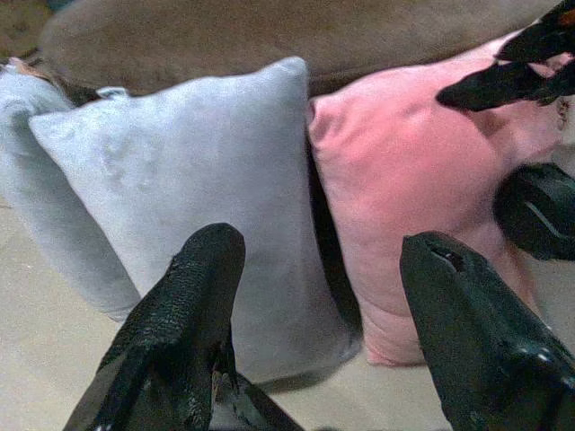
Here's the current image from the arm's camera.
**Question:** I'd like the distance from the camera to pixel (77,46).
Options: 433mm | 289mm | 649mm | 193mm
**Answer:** 433mm

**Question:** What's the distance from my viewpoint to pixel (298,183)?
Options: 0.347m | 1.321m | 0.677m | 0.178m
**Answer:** 0.347m

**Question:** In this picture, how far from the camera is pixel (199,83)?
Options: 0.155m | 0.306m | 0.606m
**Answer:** 0.306m

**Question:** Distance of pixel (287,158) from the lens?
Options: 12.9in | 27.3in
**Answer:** 12.9in

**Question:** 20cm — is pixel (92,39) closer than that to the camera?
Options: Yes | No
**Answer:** No

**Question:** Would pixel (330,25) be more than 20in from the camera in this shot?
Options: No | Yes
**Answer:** No

